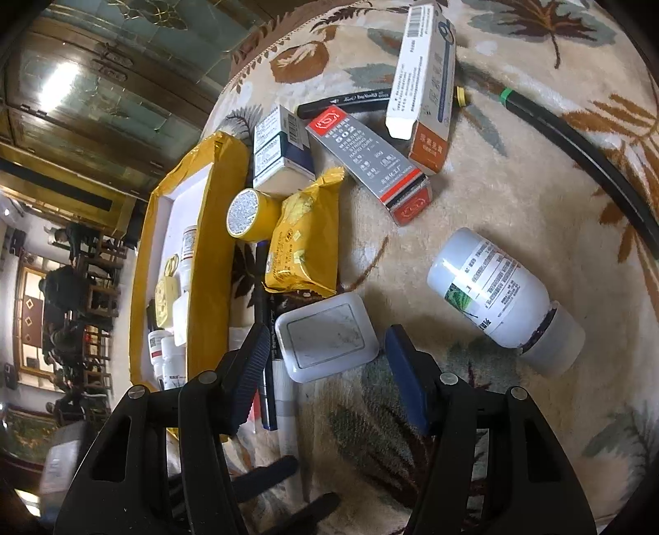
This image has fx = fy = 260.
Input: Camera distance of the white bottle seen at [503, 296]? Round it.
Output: 0.08 m
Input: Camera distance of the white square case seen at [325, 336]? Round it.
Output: 0.12 m
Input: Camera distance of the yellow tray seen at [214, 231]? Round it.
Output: 0.20 m
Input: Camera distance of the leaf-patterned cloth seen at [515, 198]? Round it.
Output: 0.11 m
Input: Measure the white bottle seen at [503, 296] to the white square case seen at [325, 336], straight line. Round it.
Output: 0.08 m
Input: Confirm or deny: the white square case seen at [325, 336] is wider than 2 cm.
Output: yep
